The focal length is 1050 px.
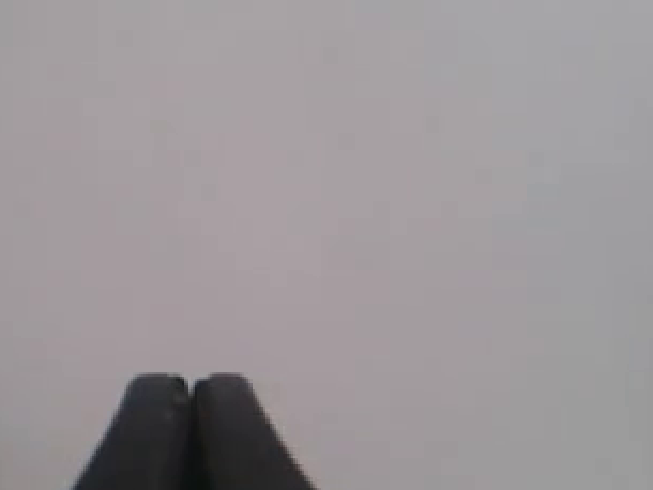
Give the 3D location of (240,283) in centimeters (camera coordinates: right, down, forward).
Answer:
(-5.5, 2.5, 67.8)

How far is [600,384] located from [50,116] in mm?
388

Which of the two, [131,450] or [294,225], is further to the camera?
[294,225]

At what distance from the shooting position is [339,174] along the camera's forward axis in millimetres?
676

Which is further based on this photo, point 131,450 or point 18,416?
point 18,416

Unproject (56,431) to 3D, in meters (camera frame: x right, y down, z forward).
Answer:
(-0.173, 0.121, 0.677)

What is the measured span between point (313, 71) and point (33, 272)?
0.220 m

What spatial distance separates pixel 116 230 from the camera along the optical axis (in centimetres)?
66.4

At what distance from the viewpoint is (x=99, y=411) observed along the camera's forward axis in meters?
0.678

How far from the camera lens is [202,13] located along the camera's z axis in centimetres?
65.2

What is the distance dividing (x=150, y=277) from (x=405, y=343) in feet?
0.551

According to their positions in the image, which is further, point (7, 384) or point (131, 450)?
point (7, 384)

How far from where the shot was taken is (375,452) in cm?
70.1

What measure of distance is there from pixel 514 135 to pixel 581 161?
0.044 meters

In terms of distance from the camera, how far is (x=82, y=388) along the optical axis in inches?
26.58

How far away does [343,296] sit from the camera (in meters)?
0.686

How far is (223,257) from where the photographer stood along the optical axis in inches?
26.55

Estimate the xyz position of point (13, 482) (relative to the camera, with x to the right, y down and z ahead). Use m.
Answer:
(-0.201, 0.154, 0.678)

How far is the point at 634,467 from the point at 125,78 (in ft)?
1.334

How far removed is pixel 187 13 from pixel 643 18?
0.283 meters

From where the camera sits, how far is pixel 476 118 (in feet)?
2.233
